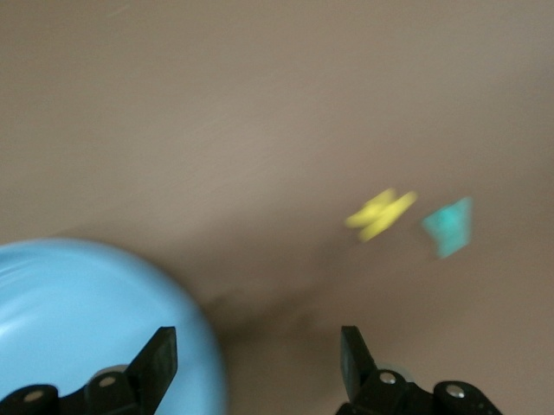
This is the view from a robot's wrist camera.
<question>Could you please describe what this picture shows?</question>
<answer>Two black gripper fingers reach in over a brownish surface with a large, smooth, rounded light blue object at the lower left and small yellow and teal items to the right.</answer>
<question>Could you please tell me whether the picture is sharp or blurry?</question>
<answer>The picture is rather blurry, especially the small items and the surface.</answer>
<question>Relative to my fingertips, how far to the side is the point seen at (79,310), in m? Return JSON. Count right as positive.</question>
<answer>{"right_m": -0.116}</answer>
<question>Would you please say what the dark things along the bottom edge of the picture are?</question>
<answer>Black gripper fingers</answer>
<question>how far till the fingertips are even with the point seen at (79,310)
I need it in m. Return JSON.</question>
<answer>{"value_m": 0.045}</answer>
